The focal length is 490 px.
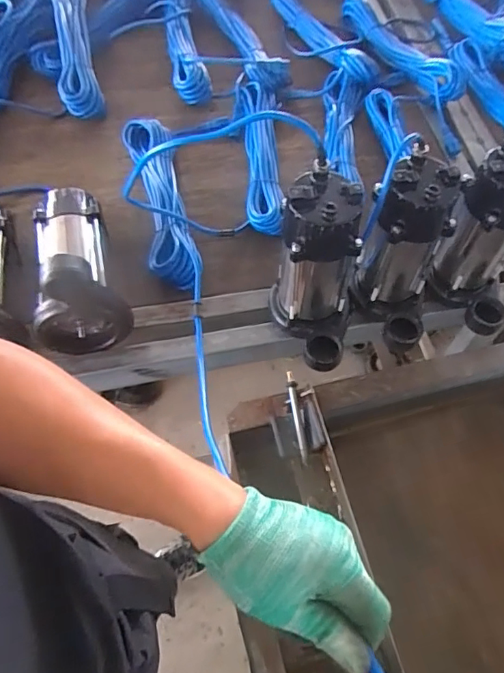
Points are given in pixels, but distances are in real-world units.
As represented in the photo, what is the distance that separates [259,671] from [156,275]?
1.754 ft

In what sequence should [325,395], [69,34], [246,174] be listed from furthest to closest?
[69,34] > [246,174] > [325,395]

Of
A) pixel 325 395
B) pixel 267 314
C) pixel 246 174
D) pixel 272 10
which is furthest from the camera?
pixel 272 10

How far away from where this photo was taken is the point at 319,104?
3.115ft

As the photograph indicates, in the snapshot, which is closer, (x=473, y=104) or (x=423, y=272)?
(x=423, y=272)

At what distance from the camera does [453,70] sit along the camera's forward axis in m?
0.913

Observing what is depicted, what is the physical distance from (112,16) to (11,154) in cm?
33.3

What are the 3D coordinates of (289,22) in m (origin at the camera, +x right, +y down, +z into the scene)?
(0.085, -0.654, 1.062)

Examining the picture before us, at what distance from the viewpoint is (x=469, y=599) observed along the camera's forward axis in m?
0.696

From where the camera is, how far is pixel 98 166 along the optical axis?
94.8 cm

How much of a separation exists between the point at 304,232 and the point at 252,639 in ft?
1.508

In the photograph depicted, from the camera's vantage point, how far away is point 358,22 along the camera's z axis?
3.372 feet

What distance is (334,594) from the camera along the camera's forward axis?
297 mm

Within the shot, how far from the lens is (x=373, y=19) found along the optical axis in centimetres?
103.5

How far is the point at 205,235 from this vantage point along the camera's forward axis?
80.9 cm

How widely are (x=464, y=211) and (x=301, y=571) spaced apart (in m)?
0.534

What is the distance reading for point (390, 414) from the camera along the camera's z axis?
0.750 meters

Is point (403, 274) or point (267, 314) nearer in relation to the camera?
point (403, 274)

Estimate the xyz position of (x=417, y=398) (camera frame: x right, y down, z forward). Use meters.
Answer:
(0.254, 0.096, 0.716)

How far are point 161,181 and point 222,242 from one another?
148 millimetres

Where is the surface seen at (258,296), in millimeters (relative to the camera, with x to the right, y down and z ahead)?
(14, -59, 756)

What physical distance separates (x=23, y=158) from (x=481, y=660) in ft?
3.805

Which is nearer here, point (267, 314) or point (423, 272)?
point (423, 272)
